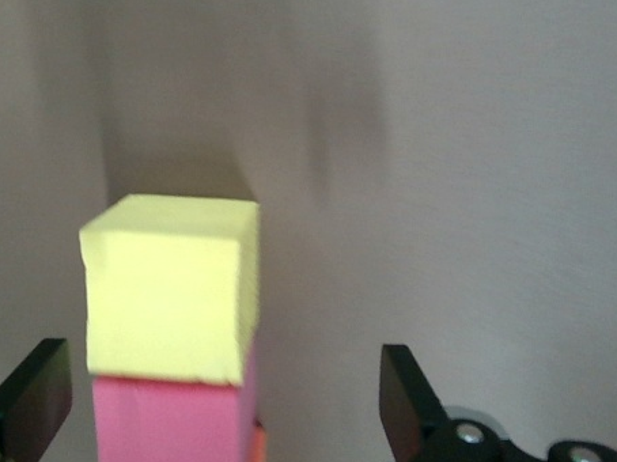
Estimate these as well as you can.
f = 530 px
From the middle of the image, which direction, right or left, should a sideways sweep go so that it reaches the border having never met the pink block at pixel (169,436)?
right
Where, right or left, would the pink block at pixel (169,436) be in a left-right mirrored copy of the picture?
right
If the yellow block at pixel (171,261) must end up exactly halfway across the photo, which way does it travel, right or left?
right
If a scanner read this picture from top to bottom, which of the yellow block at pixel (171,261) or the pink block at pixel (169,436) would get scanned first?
the yellow block
